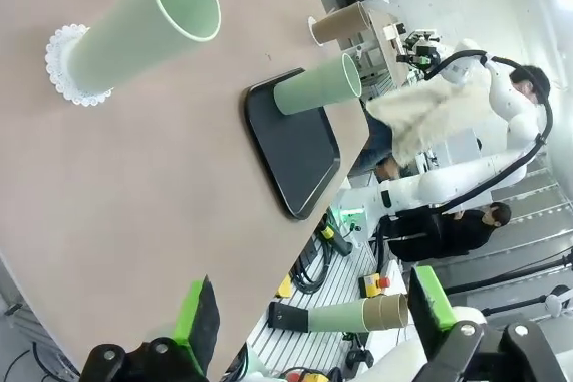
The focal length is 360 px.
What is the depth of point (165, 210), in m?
0.395
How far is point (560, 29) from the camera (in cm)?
322.3
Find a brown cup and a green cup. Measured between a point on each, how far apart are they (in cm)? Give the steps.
Brown cup: at (350, 20), depth ≈ 98.8 cm
Green cup: at (332, 81), depth ≈ 65.7 cm
Offset across the image ≈ 26.5 cm
Depth offset = 98.8 − 65.7 = 33.1 cm
Straight-line distance = √(offset across the image² + depth offset²) = √(26.5² + 33.1²) = 42.4 cm
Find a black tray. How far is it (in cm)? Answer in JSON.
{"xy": [296, 146], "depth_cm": 77.3}
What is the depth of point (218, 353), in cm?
39.7
